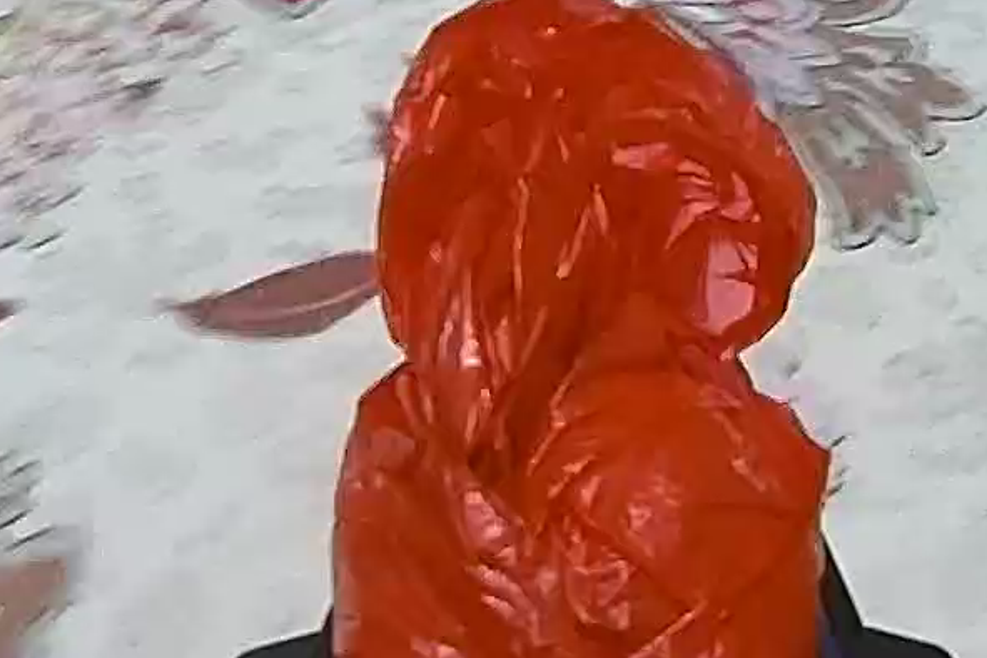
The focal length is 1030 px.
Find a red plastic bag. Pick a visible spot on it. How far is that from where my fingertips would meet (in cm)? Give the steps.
Where the fingertips would meet: pixel (593, 578), depth ≈ 13.1 cm
Red plastic bag: pixel (578, 550), depth ≈ 8.8 cm
Forward = object depth - fingertip depth = 8.8 - 13.1 = -4.3 cm
Right of the fingertips ≈ -0.1 cm
Down from the fingertips ≈ -1.4 cm
Distance = sqrt(forward^2 + right^2 + down^2) = sqrt((-4.3)^2 + (-0.1)^2 + (-1.4)^2) = 4.5 cm
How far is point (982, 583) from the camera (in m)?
0.14
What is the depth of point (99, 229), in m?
0.16
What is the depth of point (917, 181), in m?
0.20
